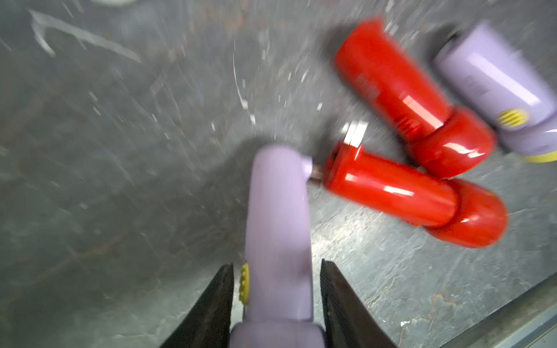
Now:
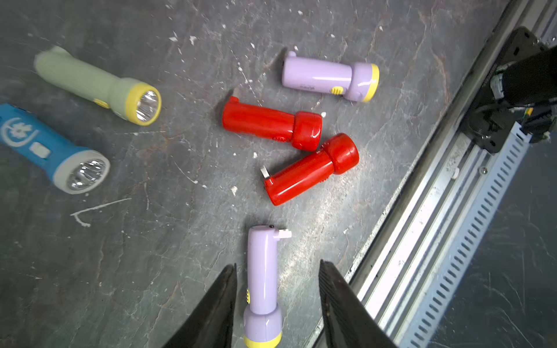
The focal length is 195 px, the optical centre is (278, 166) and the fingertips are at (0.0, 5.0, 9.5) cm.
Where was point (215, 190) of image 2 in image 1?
[264, 137]
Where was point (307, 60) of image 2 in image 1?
[506, 47]
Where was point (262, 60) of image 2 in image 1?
[422, 15]
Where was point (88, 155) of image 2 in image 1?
out of view
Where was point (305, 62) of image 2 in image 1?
[503, 48]
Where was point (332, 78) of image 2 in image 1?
[522, 96]
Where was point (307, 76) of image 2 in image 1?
[490, 71]
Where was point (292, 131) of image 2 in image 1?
[438, 127]
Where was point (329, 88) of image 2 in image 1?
[504, 108]
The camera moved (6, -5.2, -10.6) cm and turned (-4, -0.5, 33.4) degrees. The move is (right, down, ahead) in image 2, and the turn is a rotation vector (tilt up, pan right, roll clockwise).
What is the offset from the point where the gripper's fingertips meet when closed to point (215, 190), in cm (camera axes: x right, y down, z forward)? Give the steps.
In image 1: (264, 137)
Lens distortion: small
Without the rotation = (264, 137) rotated by (4, 0.5, -33.4) degrees = (248, 136)
Disparity in y = 136 − 190 = -54 px
Pixels from centre = 136 − 166 = -30 px
Depth = (focal length × move down − pixels from centre × move ahead) ÷ disparity = (195 × (-5.2) − (-30) × (-10.6)) ÷ (-54) = (-1014 − 318) ÷ (-54) = -1332 ÷ (-54) = 24.7 cm
Right of the camera = (x − centre x) × depth ÷ focal length = (215 − 278) × 24.7 ÷ 195 = -8.0 cm
Down from the camera = (y − centre y) × depth ÷ focal length = (190 − 166) × 24.7 ÷ 195 = 3.0 cm
Offset = (right, down, depth) − fingertips = (-8.0, 3.0, 24.7) − (0.0, 5.0, 9.5) = (-8.0, -2.0, 15.2) cm
Between the fingers? no
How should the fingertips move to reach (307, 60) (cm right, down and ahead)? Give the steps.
In image 1: (506, 47)
Lens distortion: small
Without the rotation = (506, 47) rotated by (4, 0.5, -33.4) degrees = (410, -91)
Disparity in y = -91 − 60 = -151 px
Pixels from centre = -91 − 166 = -257 px
Depth = (focal length × move down − pixels from centre × move ahead) ÷ disparity = (195 × (-5.2) − (-257) × (-10.6)) ÷ (-151) = (-1014 − 2724.2) ÷ (-151) = -3738.2 ÷ (-151) = 24.8 cm
Right of the camera ≈ 3.7 cm
Down from the camera ≈ -12.6 cm
Offset = (right, down, depth) − fingertips = (3.7, -12.6, 24.8) − (0.0, 5.0, 9.5) = (3.7, -17.6, 15.3) cm
Between the fingers? no
